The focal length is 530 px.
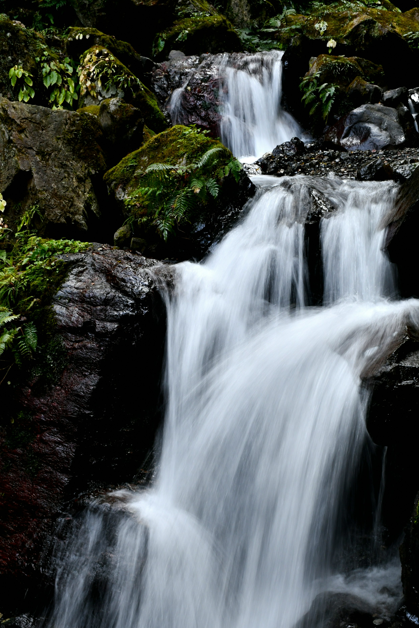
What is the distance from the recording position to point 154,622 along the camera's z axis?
3.43 metres

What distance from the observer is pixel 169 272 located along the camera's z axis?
529cm

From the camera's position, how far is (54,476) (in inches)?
152

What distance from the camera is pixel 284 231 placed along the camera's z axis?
602 centimetres

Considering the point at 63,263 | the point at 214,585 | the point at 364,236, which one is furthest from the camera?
the point at 364,236

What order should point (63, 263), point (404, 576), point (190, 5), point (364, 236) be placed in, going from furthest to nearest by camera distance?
point (190, 5)
point (364, 236)
point (63, 263)
point (404, 576)

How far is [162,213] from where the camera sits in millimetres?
5968

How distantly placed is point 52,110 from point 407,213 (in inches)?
163

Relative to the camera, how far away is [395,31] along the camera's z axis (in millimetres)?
10490

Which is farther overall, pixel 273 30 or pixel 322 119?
pixel 273 30

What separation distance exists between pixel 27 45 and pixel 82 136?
3.27 m

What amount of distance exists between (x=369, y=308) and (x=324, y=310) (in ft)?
1.54

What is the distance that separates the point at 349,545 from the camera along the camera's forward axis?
12.1 feet

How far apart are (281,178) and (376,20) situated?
5.36 m

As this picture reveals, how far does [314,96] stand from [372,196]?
425cm

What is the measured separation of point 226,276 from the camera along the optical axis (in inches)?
225

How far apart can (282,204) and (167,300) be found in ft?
6.97

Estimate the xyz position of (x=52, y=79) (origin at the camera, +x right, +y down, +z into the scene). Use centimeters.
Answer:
(-230, -346, 845)

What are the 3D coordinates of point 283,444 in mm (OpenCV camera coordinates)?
(589, 1036, 4100)

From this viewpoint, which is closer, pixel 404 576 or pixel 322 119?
pixel 404 576

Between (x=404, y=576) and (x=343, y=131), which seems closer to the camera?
(x=404, y=576)

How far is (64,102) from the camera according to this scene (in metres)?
8.43

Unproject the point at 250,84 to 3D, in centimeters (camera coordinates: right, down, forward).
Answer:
(80, -428, 1034)
